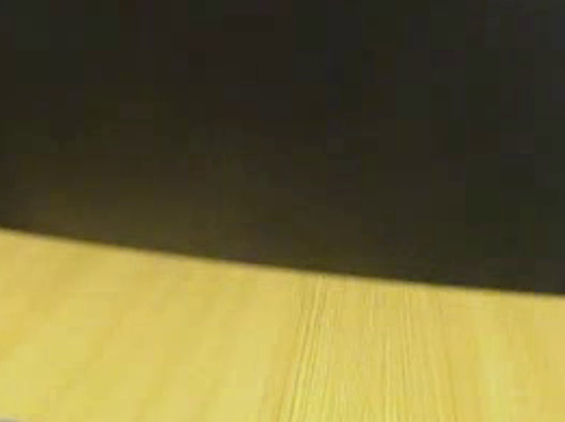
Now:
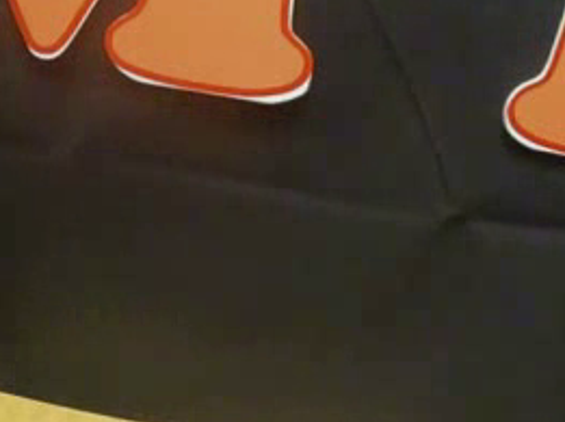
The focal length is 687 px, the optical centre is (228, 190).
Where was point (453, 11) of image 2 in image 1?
out of view
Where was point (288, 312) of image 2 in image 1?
[513, 117]
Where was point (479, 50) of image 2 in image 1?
out of view
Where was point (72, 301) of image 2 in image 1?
[266, 122]
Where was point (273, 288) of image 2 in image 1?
[496, 88]
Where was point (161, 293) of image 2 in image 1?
[371, 101]
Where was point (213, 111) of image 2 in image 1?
out of view
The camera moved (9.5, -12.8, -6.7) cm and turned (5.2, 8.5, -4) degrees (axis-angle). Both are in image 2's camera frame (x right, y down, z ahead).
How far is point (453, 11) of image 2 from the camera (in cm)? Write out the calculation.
Same point in image 1: out of view, so can't triangulate
Depth by eye: about 49.4 cm
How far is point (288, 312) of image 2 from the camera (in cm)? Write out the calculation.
Same point in image 1: (513, 117)
Lens distortion: too large to triangulate
Depth by eye: about 60.5 cm
